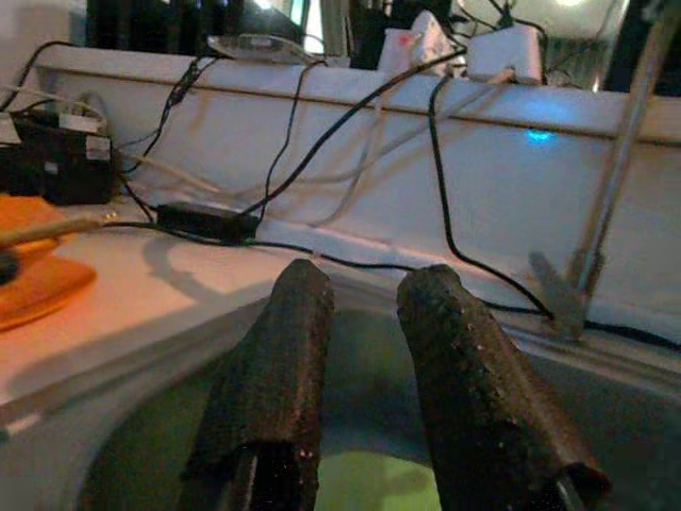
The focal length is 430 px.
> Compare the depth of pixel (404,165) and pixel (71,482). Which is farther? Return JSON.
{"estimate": "pixel (404,165)"}
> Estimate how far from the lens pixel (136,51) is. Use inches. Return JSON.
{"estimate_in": 27.6}
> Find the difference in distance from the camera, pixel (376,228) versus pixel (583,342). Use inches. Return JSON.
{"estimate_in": 4.8}
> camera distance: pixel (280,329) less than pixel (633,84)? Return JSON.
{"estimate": true}
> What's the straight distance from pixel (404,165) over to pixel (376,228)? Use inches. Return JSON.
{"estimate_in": 3.3}
